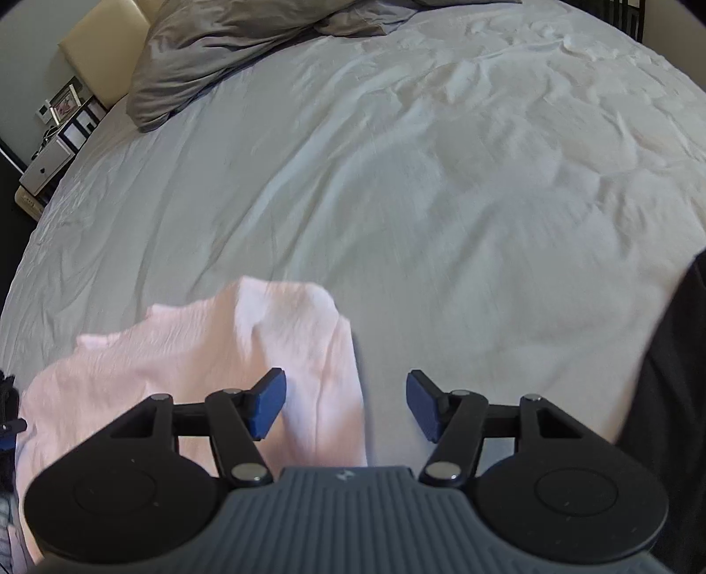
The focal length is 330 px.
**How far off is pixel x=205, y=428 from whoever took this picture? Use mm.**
~83 mm.

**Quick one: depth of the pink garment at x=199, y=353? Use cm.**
~23.1 cm.

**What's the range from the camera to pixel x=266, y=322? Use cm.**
~20.6 cm.

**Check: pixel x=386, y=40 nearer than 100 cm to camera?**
Yes.

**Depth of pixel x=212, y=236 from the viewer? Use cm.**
~31.4 cm.

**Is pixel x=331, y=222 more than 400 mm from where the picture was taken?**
No.

